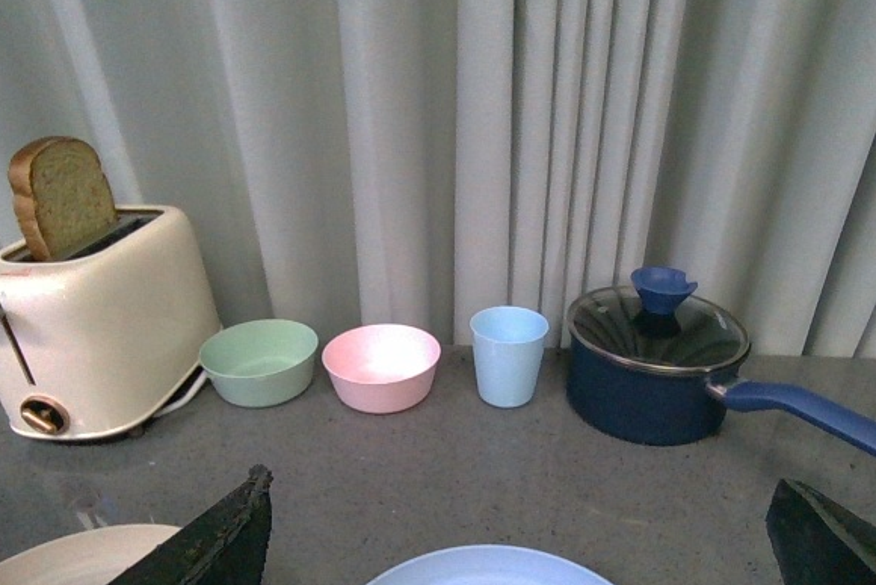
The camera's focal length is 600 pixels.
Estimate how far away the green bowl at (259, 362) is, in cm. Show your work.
Actual size ≈ 11.0 cm
Opposite edges: (201, 363), (313, 363)
Size in the image = 313 - 201 = 112 px
Depth = focal length · actual size / size in the image = 600 · 11.0 / 112 = 58.9 cm
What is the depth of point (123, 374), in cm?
52.0
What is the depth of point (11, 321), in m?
0.46
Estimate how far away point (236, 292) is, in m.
0.72
